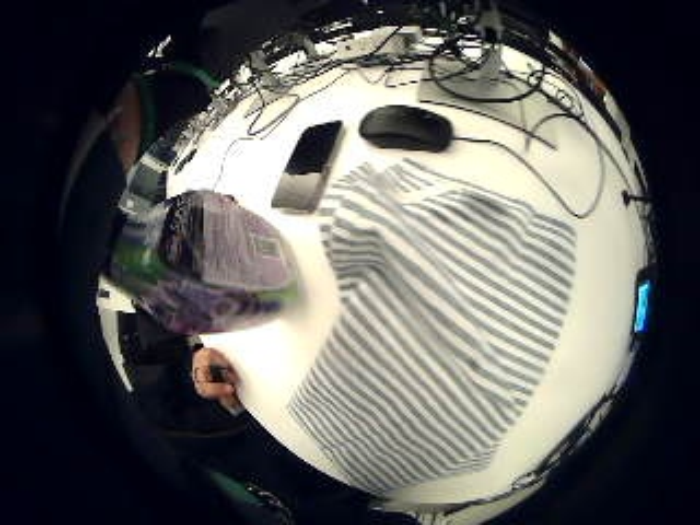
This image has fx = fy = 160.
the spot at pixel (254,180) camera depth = 22 cm
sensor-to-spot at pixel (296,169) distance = 18 cm
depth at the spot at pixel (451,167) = 12 cm
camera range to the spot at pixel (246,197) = 22 cm
